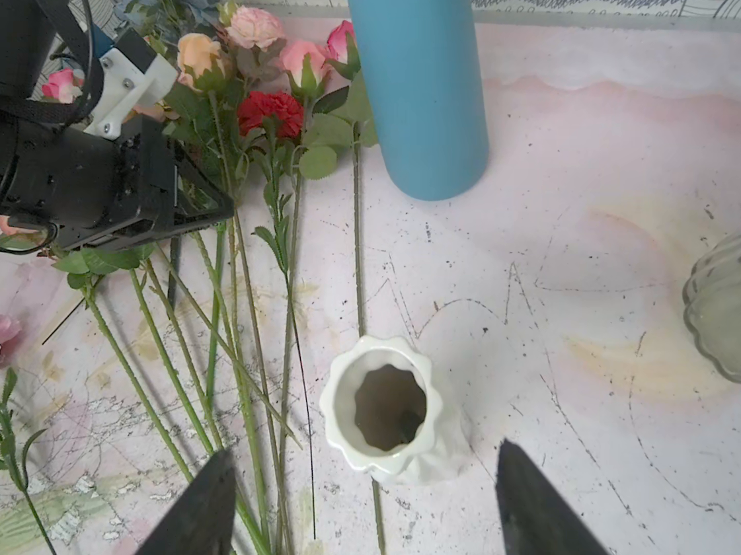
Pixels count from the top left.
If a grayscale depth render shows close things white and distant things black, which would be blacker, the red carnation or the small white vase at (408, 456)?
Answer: the red carnation
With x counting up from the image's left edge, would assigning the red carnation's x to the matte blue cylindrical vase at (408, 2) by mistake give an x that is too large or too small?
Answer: too small
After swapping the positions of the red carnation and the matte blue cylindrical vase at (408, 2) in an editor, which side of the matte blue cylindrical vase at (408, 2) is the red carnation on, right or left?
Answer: right
